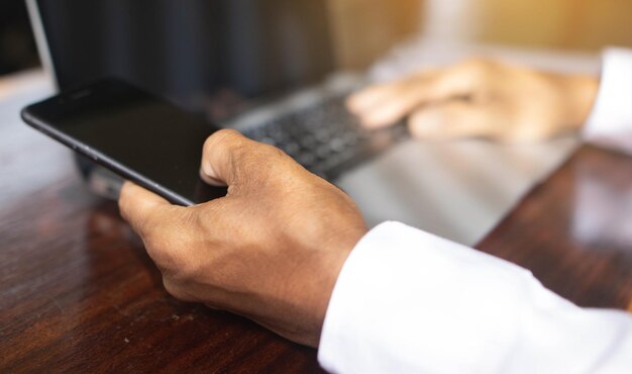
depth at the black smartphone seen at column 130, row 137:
44.4 cm
